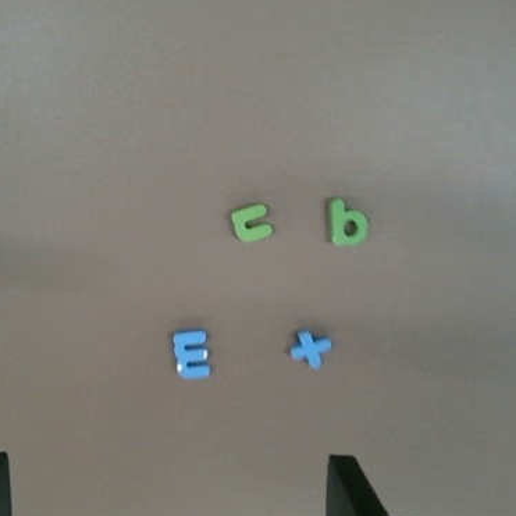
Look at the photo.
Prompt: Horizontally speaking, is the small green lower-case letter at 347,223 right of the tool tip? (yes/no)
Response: yes

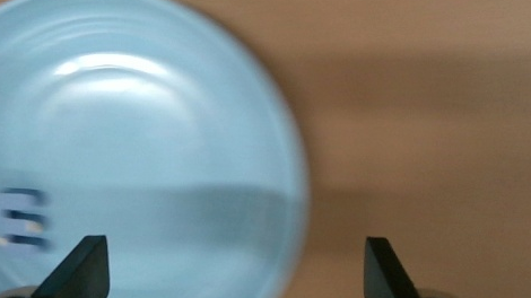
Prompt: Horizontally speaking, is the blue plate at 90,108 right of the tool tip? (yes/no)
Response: no

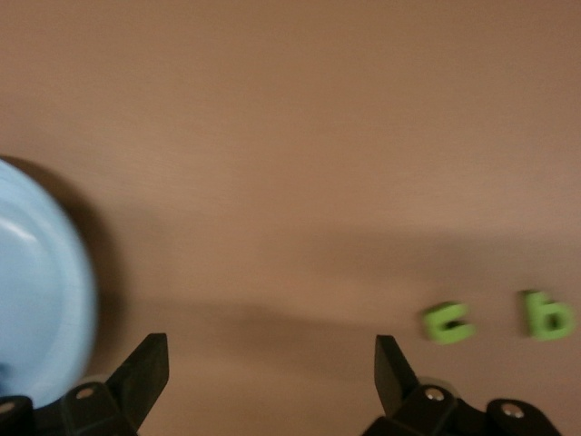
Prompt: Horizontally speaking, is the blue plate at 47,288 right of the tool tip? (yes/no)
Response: no

